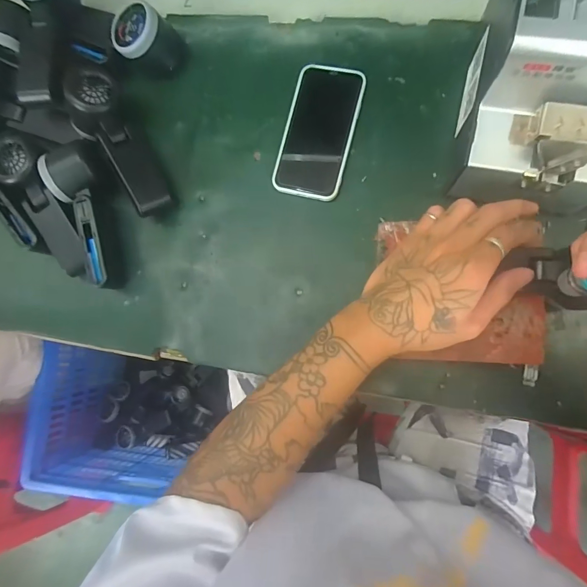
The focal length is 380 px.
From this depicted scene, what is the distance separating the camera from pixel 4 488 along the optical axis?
82.5 cm

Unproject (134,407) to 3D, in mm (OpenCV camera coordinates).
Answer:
(-435, 310, 1036)

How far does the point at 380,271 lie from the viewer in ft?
1.109

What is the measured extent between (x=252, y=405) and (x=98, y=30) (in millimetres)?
480

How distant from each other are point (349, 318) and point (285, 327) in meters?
0.099

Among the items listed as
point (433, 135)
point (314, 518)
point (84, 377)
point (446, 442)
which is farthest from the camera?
point (84, 377)

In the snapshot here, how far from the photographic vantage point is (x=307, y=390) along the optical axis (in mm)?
313

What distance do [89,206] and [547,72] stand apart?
43.1 cm

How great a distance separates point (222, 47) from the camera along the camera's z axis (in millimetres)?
447

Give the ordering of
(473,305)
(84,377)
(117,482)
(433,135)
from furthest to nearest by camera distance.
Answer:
1. (84,377)
2. (117,482)
3. (433,135)
4. (473,305)

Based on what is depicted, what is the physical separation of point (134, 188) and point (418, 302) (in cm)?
31.7

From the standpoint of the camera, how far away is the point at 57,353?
84.4 cm

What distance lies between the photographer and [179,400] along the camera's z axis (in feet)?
3.167

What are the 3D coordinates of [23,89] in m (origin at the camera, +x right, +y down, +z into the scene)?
(-0.290, -0.219, 0.409)

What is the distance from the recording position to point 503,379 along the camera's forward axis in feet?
1.219

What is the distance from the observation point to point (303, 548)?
311 millimetres

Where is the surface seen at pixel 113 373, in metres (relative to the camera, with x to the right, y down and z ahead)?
(-0.491, 0.219, 1.037)

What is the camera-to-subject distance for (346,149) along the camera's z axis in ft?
1.355

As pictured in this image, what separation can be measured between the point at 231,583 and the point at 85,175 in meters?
0.406

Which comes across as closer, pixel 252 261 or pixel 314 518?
pixel 314 518

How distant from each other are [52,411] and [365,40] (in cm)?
93.8

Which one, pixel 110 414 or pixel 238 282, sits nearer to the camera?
pixel 238 282

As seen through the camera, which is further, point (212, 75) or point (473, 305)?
point (212, 75)
